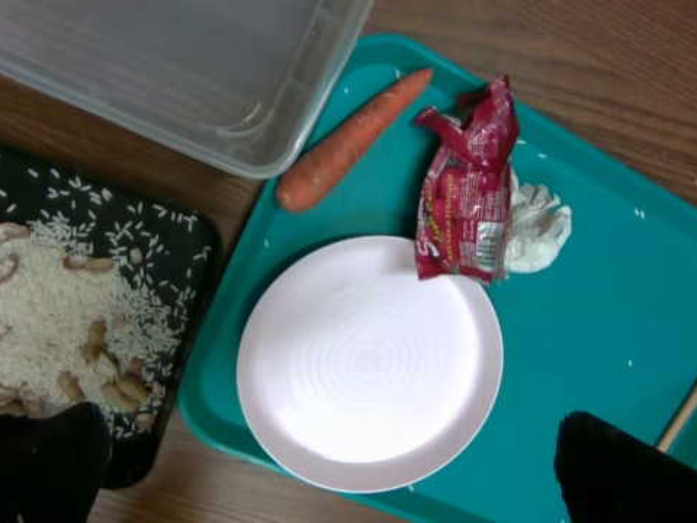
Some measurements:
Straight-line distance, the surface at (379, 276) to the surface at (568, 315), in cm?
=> about 15.7 cm
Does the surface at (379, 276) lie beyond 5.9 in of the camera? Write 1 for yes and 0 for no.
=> 1
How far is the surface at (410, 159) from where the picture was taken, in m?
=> about 0.327 m
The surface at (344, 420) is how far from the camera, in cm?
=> about 34.1 cm
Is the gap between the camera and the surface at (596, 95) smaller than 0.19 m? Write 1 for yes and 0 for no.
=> 0
